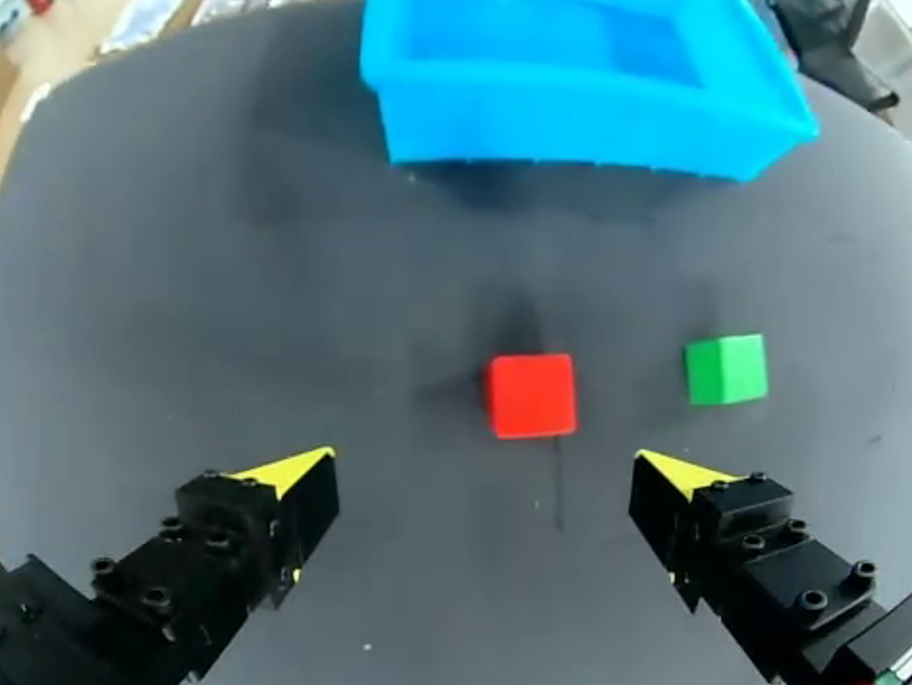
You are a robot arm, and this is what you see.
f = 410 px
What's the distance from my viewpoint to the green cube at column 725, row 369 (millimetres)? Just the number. 158
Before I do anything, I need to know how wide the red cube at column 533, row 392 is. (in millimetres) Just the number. 33
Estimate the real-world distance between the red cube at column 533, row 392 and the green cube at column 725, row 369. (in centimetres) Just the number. 9.1
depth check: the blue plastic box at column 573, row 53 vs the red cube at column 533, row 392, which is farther blue plastic box
